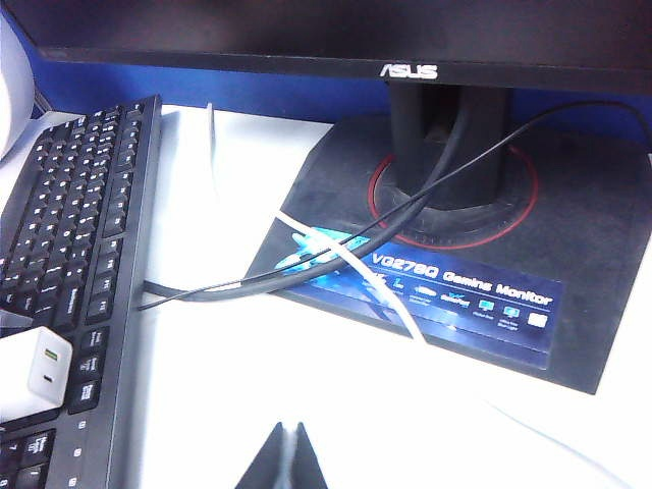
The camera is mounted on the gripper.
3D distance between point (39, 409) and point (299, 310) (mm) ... 162
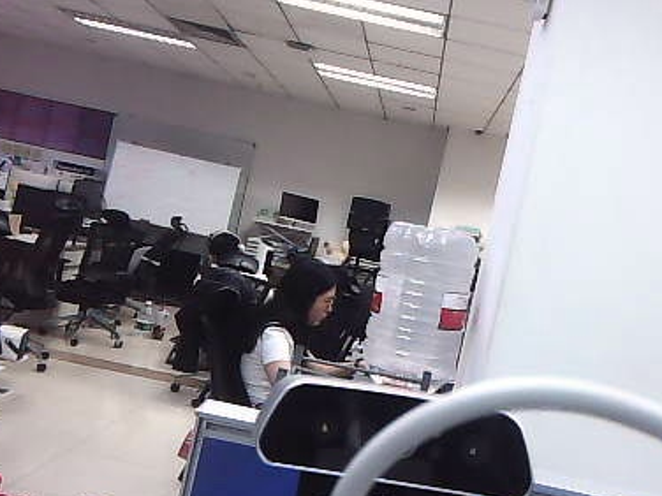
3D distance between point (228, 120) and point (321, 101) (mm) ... 617
